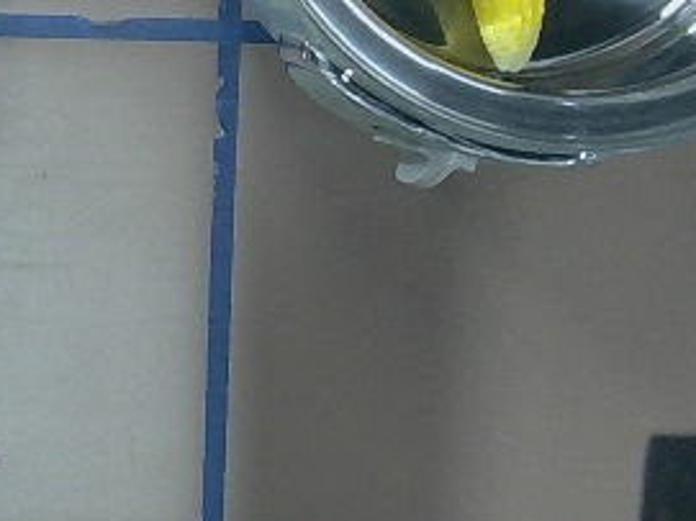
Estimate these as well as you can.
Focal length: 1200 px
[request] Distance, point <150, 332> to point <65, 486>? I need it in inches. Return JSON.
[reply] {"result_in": 3.2}
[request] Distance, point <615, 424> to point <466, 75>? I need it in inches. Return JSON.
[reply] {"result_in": 9.3}
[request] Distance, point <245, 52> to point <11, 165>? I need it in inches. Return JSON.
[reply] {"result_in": 4.4}
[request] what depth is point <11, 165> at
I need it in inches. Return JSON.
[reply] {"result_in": 19.8}
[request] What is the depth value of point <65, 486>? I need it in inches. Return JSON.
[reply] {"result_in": 21.1}
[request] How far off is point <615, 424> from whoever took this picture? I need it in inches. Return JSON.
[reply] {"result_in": 22.2}
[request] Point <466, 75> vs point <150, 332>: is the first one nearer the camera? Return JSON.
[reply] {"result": true}
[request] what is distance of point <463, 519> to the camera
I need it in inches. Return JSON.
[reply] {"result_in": 22.2}
